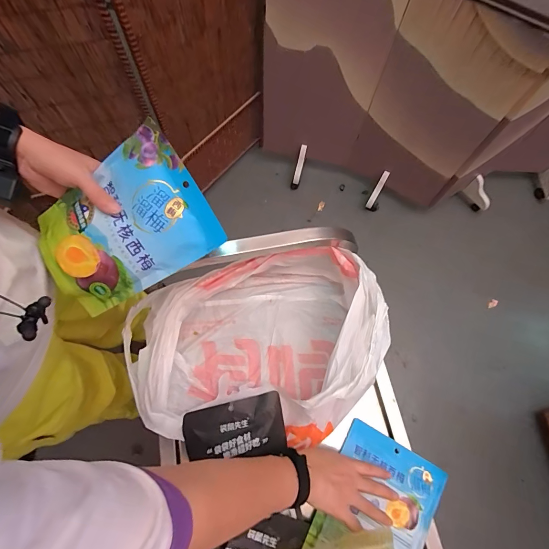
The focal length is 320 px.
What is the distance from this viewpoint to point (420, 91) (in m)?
1.085

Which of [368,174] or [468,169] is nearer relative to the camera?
[468,169]

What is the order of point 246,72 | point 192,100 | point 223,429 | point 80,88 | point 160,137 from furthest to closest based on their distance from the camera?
point 246,72 → point 192,100 → point 80,88 → point 223,429 → point 160,137

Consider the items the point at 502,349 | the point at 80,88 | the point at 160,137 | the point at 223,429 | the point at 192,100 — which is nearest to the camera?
the point at 160,137

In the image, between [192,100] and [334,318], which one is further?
[192,100]

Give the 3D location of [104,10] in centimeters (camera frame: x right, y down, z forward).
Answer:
(-38.3, -59.4, 70.1)

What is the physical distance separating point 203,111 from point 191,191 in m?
0.928

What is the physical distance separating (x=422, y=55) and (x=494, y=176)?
42.11 inches

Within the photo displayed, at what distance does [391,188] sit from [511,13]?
0.773m

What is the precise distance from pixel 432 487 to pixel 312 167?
4.753 ft

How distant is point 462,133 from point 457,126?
0.036 m

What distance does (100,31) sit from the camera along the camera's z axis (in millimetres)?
741

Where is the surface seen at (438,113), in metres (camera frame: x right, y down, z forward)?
(0.585, -0.576, 1.107)

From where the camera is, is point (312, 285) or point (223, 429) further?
point (312, 285)

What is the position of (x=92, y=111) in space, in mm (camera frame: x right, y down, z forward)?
(-537, -483, 931)

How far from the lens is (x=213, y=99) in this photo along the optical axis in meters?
1.149

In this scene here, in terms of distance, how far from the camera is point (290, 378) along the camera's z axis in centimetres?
57.0

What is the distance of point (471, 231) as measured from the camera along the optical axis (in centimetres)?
156.8

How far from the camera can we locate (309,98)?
4.365 feet

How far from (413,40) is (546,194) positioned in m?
1.232

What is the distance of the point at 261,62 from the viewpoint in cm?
125.5

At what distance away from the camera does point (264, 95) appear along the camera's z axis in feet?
4.559

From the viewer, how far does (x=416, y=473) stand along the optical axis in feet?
1.701
